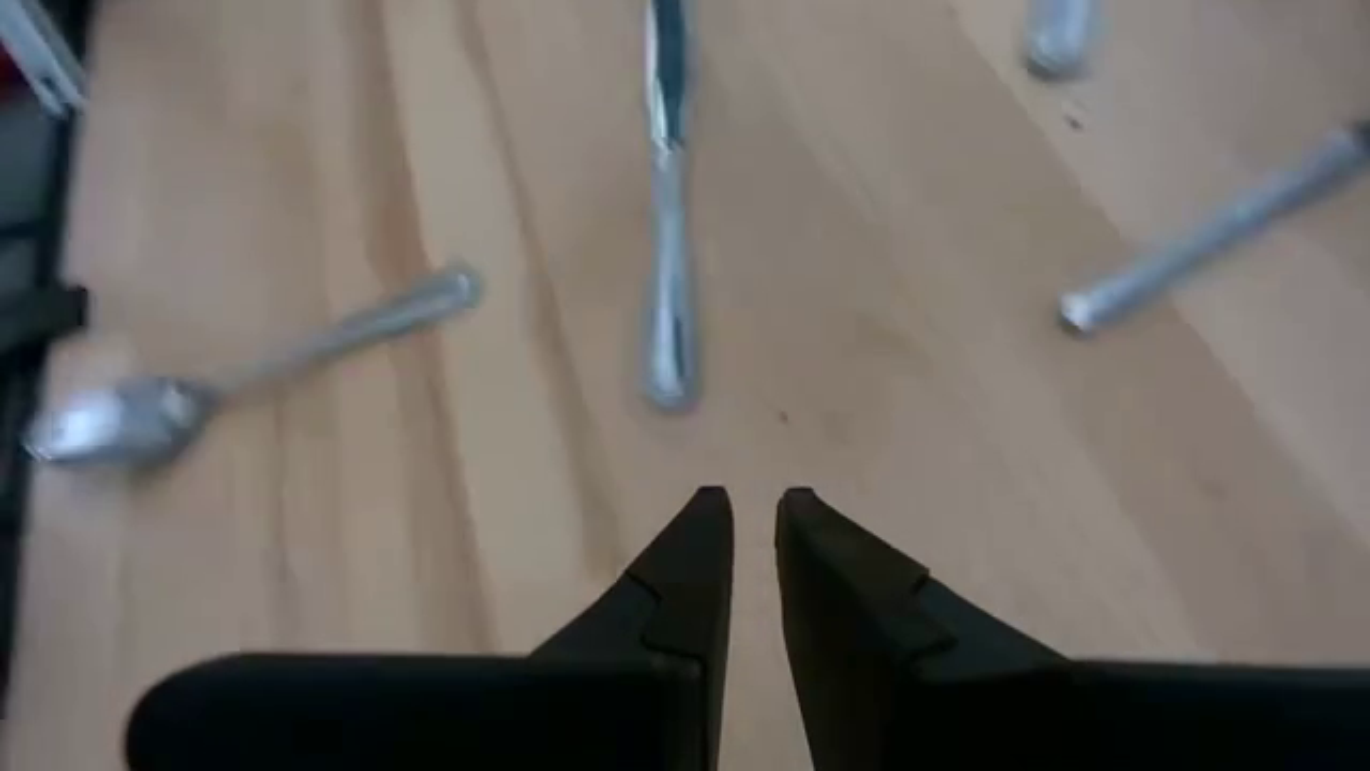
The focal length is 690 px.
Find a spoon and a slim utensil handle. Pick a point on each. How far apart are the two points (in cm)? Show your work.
Spoon: pixel (125, 425), depth ≈ 27.1 cm
Slim utensil handle: pixel (444, 292), depth ≈ 27.4 cm
Gap across the image ≈ 13.7 cm
Depth gap = 27.4 - 27.1 = 0.3 cm
Distance = √(gap across the image² + depth gap²) = √(13.7² + 0.3²) = 13.7 cm
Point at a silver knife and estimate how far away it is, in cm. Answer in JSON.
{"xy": [673, 324], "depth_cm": 24.6}
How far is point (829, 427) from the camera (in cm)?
21.8
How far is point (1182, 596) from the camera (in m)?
0.18
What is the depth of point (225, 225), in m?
0.32
